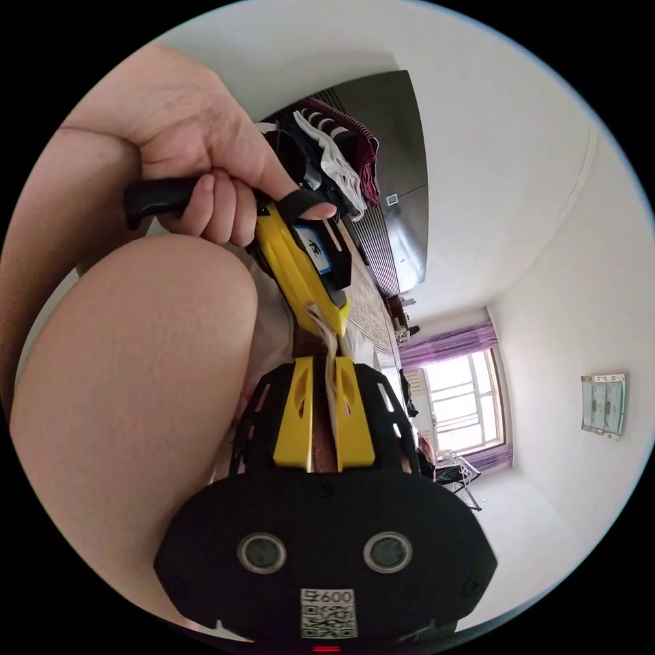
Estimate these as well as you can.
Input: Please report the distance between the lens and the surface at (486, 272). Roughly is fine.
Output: 3.7 metres
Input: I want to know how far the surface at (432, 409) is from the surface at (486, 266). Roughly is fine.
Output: 5.3 metres
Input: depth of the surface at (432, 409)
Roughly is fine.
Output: 6.4 metres
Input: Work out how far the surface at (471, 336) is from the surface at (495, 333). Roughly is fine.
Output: 0.9 metres
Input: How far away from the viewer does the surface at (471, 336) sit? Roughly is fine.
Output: 5.8 metres
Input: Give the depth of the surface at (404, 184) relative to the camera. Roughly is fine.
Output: 1.7 metres
